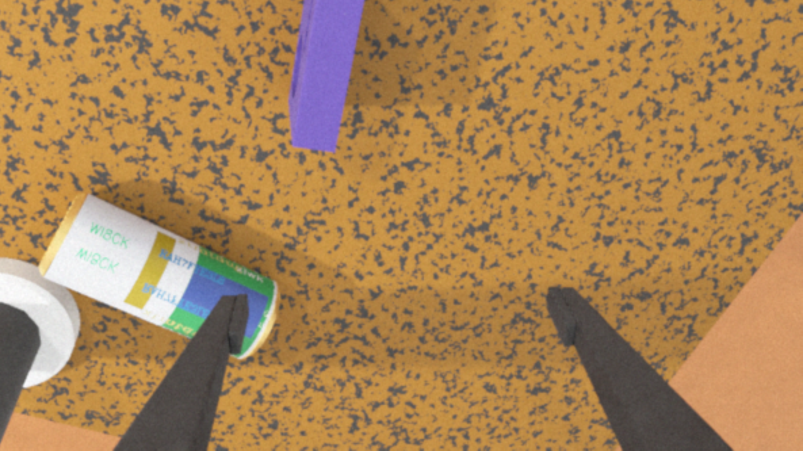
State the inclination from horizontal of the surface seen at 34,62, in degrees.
0
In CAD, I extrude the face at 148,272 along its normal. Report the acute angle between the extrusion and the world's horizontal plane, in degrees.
59
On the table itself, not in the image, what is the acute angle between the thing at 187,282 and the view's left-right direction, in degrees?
35
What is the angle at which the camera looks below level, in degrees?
59
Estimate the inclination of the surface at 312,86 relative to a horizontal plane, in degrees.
0
